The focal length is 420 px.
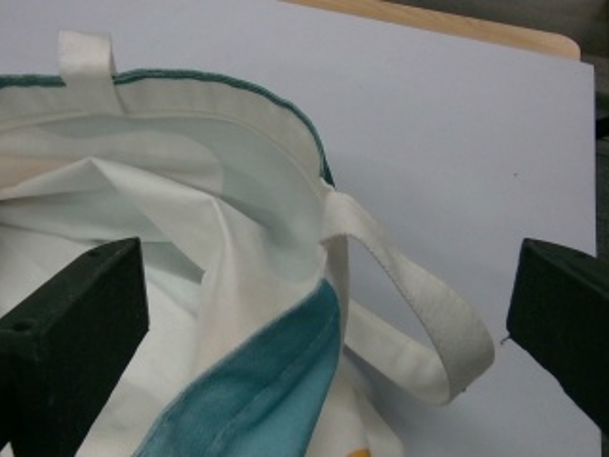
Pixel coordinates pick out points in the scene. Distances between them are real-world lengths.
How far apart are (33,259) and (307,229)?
17.9 centimetres

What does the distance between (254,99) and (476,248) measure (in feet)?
0.572

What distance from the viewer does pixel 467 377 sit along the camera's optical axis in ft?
0.490

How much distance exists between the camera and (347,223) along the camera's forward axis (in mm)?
140

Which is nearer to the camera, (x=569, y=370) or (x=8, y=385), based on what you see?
(x=8, y=385)

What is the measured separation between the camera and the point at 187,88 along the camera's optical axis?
0.203m

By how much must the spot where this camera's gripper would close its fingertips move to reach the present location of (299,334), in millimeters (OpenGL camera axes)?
(-7, -31, -35)

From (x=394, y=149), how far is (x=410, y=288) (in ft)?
0.686

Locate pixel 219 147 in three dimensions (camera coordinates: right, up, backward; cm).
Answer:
(-4.9, 4.7, -23.7)

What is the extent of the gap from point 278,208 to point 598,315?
0.193m

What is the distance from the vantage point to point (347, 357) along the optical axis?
0.759 feet

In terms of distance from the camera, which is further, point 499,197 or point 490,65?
point 490,65

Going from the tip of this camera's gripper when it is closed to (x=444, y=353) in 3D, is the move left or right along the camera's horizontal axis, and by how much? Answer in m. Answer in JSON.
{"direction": "right", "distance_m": 0.041}

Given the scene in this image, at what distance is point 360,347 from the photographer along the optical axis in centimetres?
22.4

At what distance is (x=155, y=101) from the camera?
210mm

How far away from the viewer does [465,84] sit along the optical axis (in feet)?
1.224

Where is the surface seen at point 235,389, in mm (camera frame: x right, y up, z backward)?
(-24, -56, -142)

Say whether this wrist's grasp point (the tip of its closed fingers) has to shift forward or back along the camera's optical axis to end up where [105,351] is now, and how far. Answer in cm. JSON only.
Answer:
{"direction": "back", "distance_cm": 3.8}

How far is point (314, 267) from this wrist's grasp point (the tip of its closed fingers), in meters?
0.133

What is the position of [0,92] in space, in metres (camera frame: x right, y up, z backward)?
(-0.150, 0.068, -0.198)

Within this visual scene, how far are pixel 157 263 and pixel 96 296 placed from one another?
19.9cm

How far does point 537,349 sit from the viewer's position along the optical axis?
86 millimetres

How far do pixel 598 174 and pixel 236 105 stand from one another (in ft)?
4.094

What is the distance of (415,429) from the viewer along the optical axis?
0.213 m

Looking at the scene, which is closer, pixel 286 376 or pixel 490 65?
pixel 286 376

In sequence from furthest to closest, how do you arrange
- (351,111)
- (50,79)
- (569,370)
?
(351,111) > (50,79) > (569,370)

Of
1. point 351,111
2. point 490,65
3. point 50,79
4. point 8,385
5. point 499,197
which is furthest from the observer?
point 490,65
